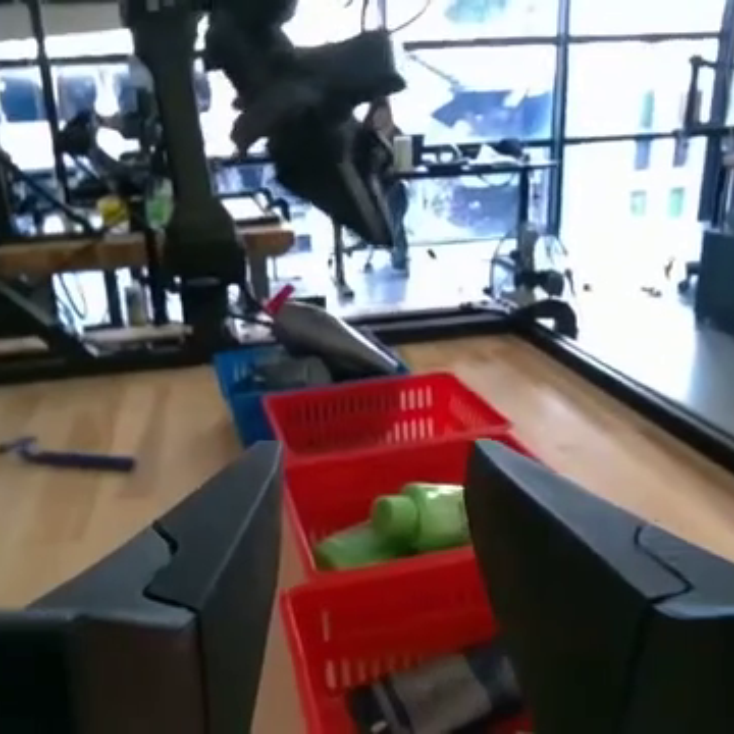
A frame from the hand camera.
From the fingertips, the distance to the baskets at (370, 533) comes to 27 centimeters.
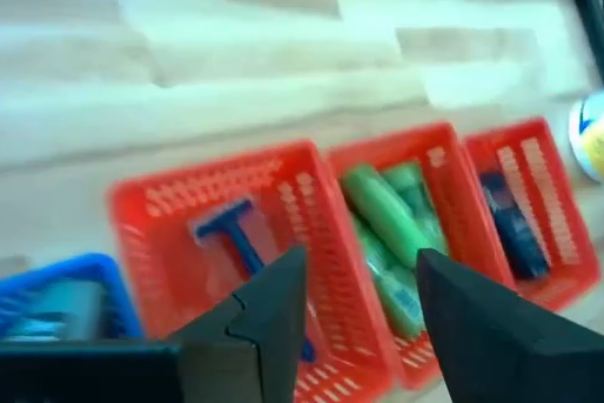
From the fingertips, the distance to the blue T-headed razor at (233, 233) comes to 17 centimeters.
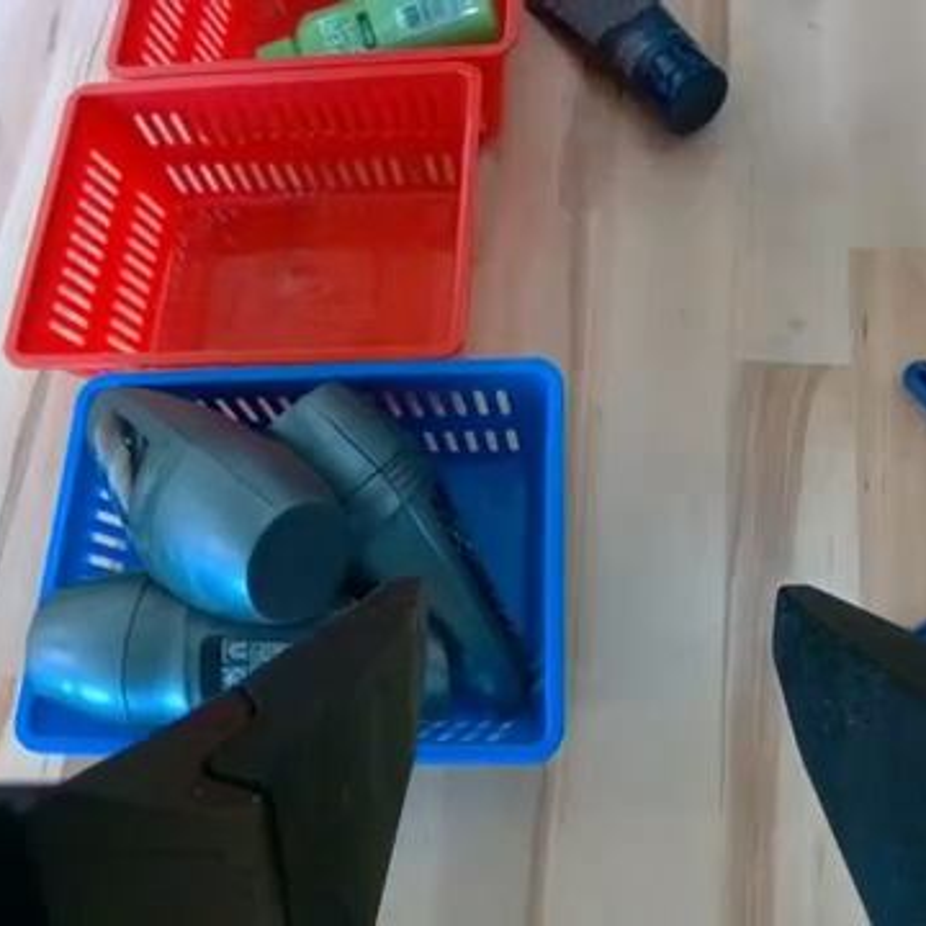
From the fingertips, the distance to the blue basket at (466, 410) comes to 18 centimeters.
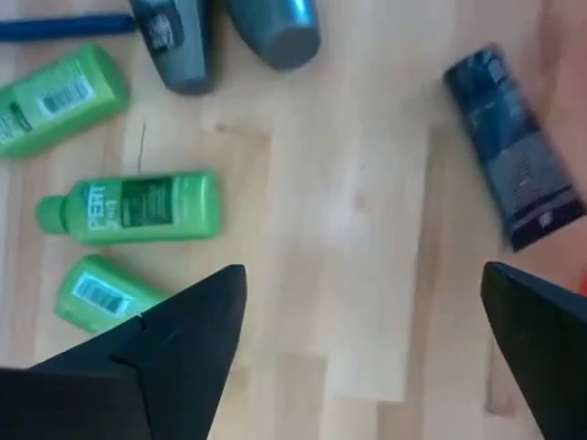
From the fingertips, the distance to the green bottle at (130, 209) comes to 15 centimeters.
